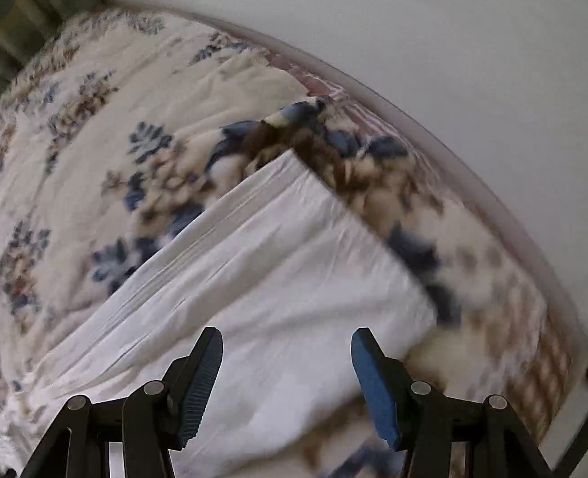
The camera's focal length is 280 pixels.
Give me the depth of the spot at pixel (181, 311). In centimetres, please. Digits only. 25.3
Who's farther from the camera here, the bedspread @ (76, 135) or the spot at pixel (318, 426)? bedspread @ (76, 135)
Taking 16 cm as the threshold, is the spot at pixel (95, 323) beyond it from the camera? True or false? true
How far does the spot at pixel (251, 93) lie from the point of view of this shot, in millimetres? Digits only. 313
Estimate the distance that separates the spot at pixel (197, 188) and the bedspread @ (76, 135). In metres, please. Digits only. 0.319
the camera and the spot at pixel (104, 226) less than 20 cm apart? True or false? false
